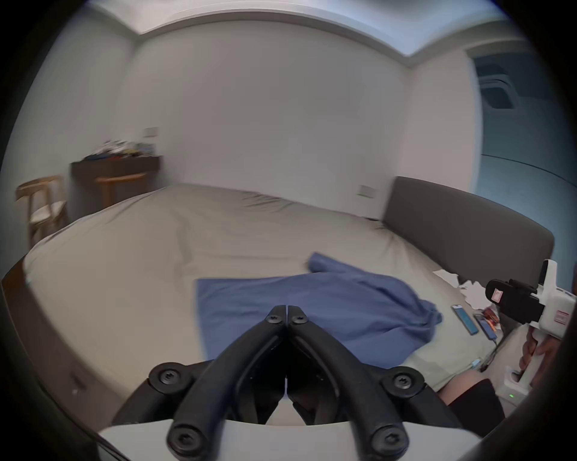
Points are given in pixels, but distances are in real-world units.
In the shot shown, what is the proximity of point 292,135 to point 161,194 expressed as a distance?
3.622 feet

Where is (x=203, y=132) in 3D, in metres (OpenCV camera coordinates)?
(-0.773, -0.906, 1.266)

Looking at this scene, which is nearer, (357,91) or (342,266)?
(342,266)

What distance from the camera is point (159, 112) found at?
113.8 cm

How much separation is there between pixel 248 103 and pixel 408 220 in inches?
68.25

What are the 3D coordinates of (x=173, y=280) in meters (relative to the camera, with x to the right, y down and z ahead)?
(-0.275, 0.117, 0.338)

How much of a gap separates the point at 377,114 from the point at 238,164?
4.458 ft

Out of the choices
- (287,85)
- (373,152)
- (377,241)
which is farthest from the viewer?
(373,152)

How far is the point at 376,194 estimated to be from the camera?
4.861 ft

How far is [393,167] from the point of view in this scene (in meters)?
1.378

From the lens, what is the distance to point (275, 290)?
391 millimetres

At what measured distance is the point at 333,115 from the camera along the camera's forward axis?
4.021ft

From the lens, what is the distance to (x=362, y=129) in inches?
49.71

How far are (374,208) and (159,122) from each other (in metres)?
2.370

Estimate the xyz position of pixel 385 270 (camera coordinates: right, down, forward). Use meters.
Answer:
(0.395, 0.161, 0.619)

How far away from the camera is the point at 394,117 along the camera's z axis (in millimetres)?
1190

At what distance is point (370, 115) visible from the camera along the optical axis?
1.206m

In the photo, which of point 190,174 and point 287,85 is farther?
point 190,174

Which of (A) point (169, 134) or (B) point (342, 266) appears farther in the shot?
(A) point (169, 134)

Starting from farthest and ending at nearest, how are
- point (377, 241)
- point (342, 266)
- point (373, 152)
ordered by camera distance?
1. point (373, 152)
2. point (377, 241)
3. point (342, 266)

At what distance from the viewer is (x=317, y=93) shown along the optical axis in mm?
1150

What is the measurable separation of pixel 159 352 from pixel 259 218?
73.5 cm

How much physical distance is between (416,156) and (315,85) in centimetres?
116.1
